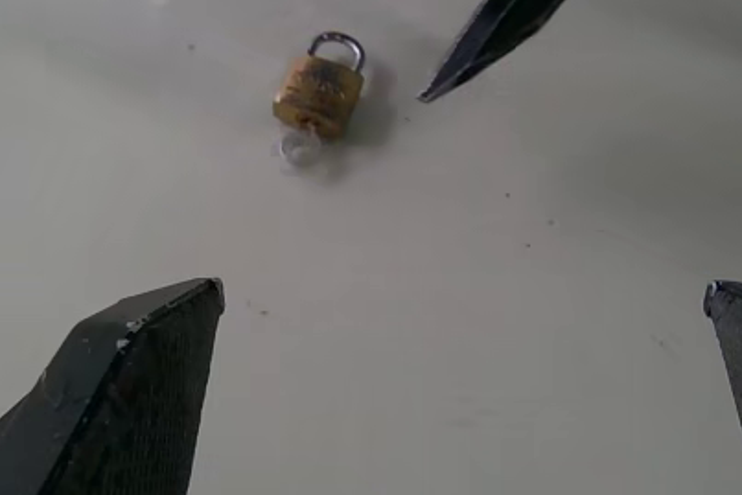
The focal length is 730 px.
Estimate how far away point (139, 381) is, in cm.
7.2
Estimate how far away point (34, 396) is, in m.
0.067
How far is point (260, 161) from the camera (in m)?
0.216
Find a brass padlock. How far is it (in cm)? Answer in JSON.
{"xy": [317, 98], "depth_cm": 22.4}
